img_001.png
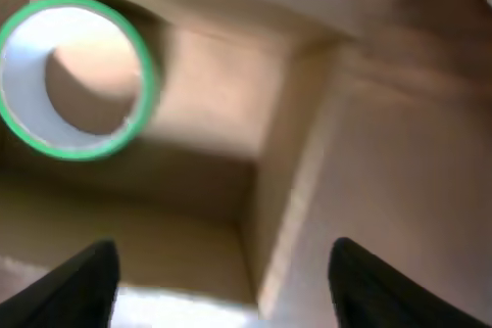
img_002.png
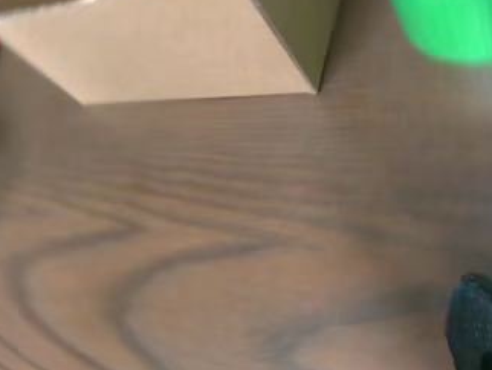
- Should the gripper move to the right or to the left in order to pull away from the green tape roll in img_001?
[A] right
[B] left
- A
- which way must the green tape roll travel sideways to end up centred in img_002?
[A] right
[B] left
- B
